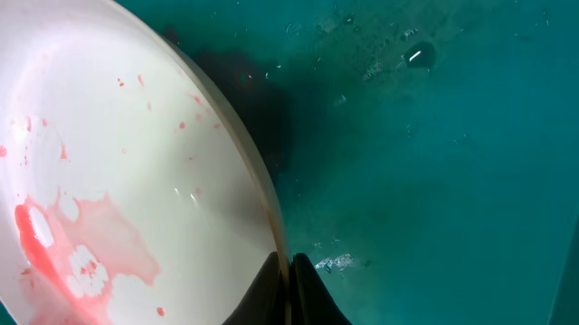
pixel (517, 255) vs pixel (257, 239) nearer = Pixel (257, 239).
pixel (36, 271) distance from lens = 17 cm.
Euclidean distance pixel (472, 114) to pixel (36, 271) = 26 cm.
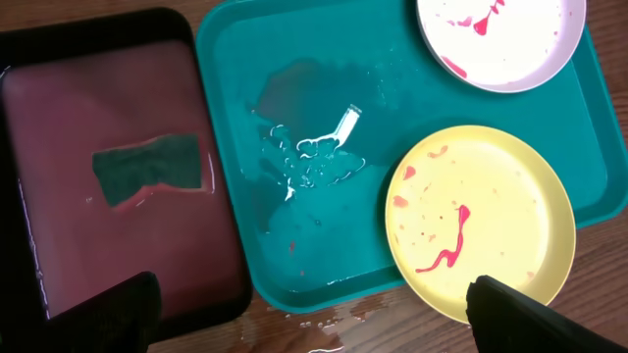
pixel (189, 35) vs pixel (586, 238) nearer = Pixel (189, 35).
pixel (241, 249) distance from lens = 29 cm.
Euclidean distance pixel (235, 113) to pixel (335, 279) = 19 cm.
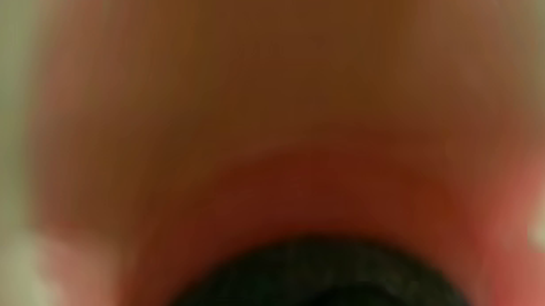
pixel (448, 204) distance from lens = 8 cm.
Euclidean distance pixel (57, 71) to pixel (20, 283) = 3 cm.
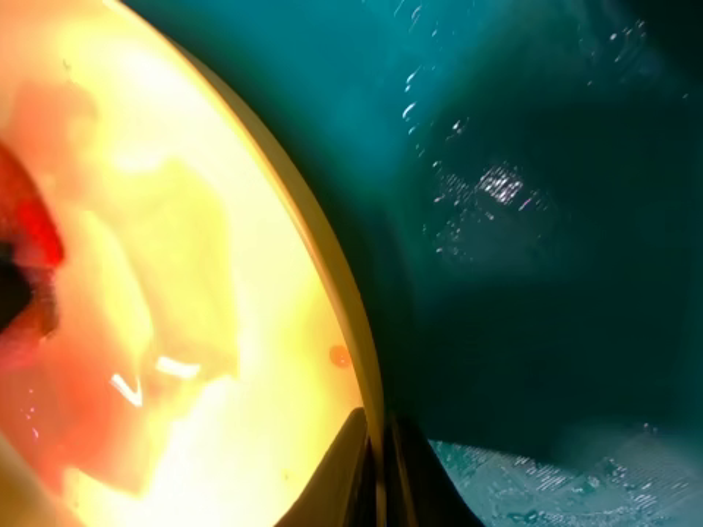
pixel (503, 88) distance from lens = 8 cm.
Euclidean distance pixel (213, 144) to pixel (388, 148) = 4 cm.
